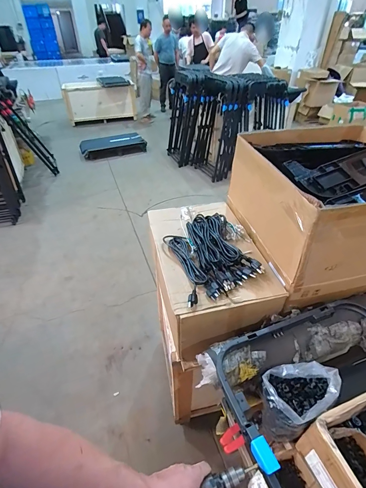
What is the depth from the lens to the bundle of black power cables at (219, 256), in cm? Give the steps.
Edge pixels: (188, 307), (261, 263)
Actual span across the view ~ 28.7 cm
Span in the image = sqrt((261 - 188)**2 + (307 - 263)**2) = 85 px
Focal length ~ 270 px
Distance = focal length * actual span / span in the image = 270 * 28.7 / 85 = 91.2 cm
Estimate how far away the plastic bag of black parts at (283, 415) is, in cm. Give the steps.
Edge pixels: (292, 363), (292, 441)
Actual span across the view ~ 21.0 cm
Span in the image = 441 - 363 = 78 px
Distance = focal length * actual span / span in the image = 270 * 21.0 / 78 = 72.7 cm
